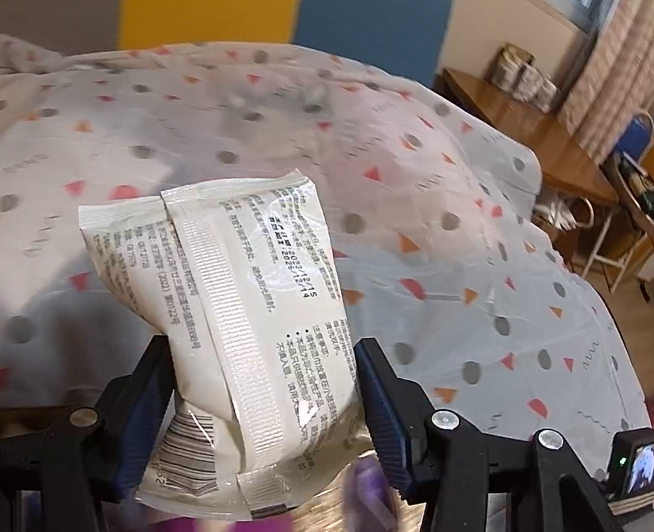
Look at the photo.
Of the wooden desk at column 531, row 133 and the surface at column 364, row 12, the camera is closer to the surface at column 364, row 12.
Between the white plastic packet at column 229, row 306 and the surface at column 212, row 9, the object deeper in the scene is the surface at column 212, row 9.
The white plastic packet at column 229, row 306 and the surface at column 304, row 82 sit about 65 cm from each other.
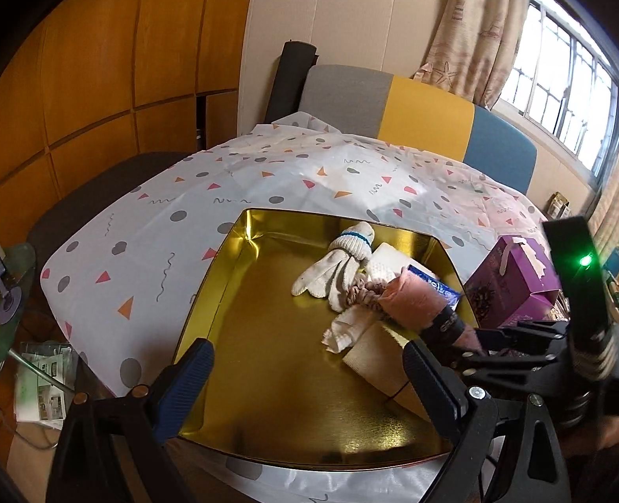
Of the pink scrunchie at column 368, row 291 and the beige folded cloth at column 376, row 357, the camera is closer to the beige folded cloth.
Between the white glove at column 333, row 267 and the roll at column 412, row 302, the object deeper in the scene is the white glove.
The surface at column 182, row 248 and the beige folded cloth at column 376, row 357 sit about 29 cm from each other.
